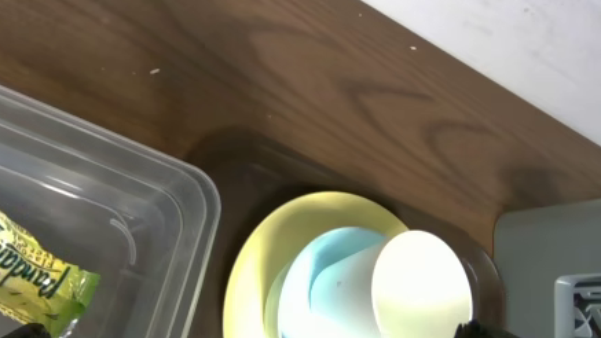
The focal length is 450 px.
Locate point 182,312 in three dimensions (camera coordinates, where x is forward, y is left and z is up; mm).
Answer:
(188, 52, -63)

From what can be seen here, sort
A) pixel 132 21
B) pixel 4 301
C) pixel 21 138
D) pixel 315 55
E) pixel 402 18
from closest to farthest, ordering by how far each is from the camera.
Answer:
1. pixel 4 301
2. pixel 21 138
3. pixel 132 21
4. pixel 315 55
5. pixel 402 18

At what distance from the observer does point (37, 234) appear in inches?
9.72

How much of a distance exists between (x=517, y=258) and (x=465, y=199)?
6.8cm

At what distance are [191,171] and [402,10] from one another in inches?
12.10

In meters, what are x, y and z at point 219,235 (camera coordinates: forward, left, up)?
(0.306, 0.057, -0.047)

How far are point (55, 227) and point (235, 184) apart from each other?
0.12 metres

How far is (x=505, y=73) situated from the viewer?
1.577ft

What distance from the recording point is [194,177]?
20.3 centimetres

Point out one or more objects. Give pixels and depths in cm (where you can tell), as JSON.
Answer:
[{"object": "yellow plate", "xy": [257, 282], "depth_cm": 30.4}, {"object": "clear tub", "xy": [179, 215]}, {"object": "white cup", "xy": [420, 293], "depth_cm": 27.0}]

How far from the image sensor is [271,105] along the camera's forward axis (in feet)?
1.18

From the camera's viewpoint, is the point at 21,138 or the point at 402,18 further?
the point at 402,18

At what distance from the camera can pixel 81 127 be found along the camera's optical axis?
184mm

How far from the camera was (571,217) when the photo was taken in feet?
1.30

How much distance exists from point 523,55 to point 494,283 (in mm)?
219

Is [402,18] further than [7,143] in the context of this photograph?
Yes

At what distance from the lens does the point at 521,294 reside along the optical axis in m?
0.40

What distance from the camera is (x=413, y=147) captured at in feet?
1.39
